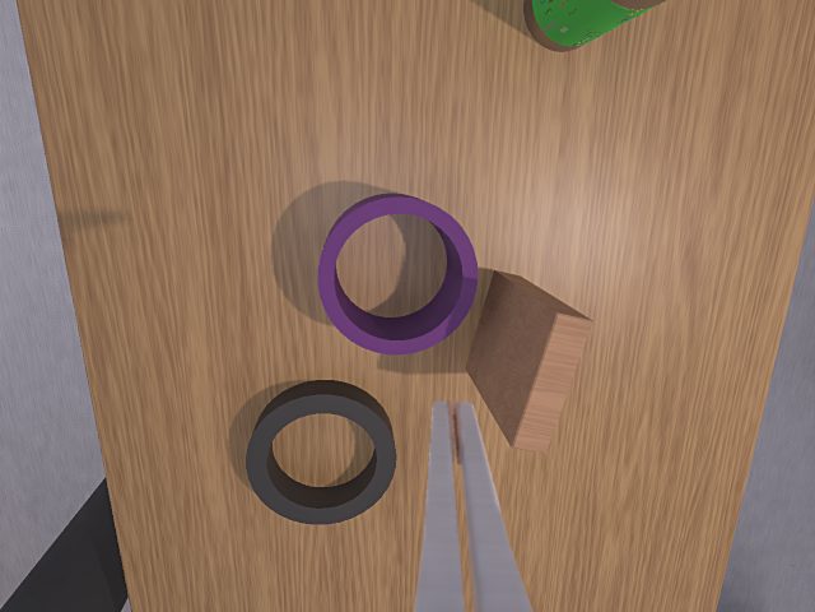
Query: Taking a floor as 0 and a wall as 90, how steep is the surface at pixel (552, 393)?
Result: 0 degrees
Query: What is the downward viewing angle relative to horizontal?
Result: 73 degrees
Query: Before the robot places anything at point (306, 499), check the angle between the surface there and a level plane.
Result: 89 degrees
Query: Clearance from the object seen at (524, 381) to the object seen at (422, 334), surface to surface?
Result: 24 mm
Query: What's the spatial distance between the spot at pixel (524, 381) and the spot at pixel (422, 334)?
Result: 70 mm
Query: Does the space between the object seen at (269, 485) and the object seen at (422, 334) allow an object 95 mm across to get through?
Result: nope
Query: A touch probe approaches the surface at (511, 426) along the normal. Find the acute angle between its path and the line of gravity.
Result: 89 degrees
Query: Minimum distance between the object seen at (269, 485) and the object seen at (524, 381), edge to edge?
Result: 67 mm
